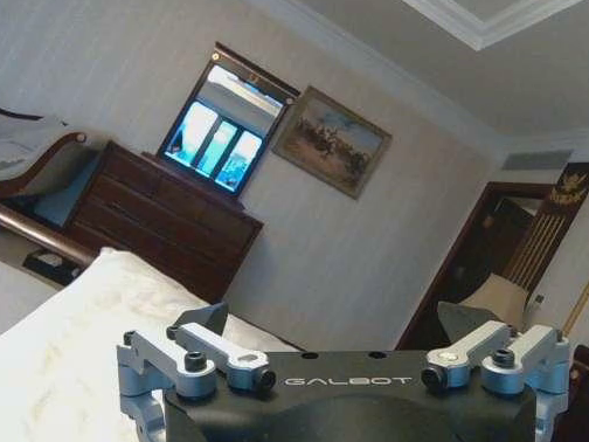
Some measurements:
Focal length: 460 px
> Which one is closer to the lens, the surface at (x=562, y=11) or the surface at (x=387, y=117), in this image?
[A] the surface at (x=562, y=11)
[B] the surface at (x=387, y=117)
[A] the surface at (x=562, y=11)
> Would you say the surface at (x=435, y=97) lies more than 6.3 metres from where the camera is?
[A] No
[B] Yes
[A] No
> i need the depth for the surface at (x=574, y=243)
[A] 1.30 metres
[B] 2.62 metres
[B] 2.62 metres
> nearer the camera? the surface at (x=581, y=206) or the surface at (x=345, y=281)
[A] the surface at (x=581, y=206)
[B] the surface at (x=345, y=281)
[A] the surface at (x=581, y=206)
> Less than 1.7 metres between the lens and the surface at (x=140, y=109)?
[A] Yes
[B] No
[B] No
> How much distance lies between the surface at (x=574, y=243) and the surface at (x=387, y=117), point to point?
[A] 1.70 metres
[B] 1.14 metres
[A] 1.70 metres
